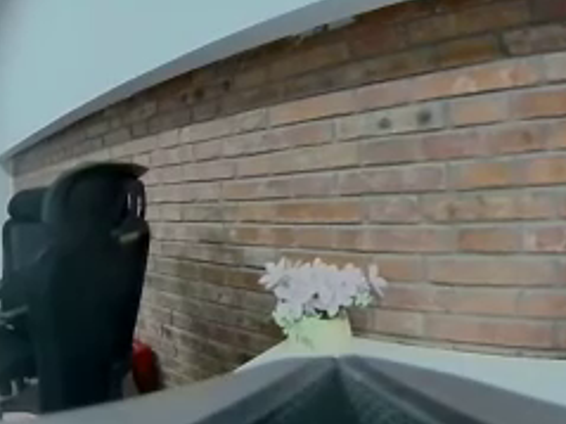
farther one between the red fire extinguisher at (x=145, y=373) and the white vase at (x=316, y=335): the red fire extinguisher
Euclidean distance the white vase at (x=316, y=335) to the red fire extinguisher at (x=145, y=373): 96.4 cm
